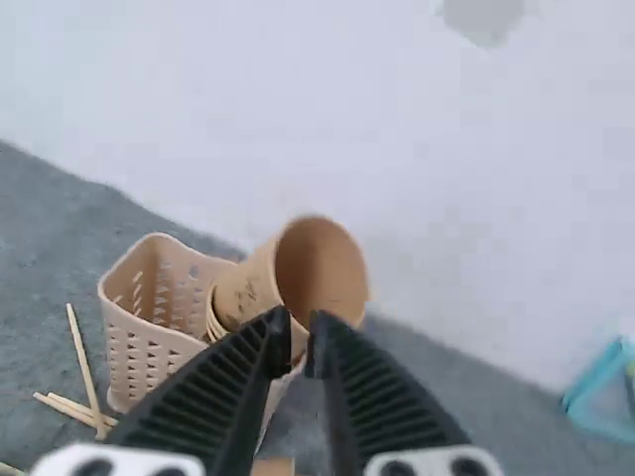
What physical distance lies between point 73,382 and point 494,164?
0.47 metres

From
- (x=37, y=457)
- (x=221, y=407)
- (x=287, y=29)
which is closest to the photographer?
(x=221, y=407)

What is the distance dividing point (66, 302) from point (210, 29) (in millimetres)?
327

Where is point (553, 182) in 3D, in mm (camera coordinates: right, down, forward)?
(251, -55, 471)

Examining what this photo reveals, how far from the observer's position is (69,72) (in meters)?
0.56

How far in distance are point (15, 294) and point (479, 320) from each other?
0.54 metres

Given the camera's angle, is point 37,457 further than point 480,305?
No

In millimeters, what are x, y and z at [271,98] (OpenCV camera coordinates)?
(-46, -153, 504)

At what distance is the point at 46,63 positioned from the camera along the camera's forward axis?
0.56 m

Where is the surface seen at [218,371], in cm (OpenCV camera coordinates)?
(-2.1, 3.0, 9.8)

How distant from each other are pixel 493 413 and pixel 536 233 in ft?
0.73

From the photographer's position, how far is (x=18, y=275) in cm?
48.0

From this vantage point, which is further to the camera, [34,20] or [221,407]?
[34,20]

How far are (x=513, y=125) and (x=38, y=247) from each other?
0.53 meters

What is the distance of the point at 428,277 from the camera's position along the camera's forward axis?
56.3 cm

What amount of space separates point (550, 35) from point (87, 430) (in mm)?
531

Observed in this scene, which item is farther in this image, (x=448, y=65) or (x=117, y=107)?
(x=117, y=107)

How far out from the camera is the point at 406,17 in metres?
0.42

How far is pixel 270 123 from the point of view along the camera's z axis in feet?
1.71

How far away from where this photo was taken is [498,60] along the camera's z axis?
0.42 m

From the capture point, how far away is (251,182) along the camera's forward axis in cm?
56.8

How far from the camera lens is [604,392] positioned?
0.59 m

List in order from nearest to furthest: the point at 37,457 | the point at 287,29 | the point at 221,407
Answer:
the point at 221,407 → the point at 37,457 → the point at 287,29
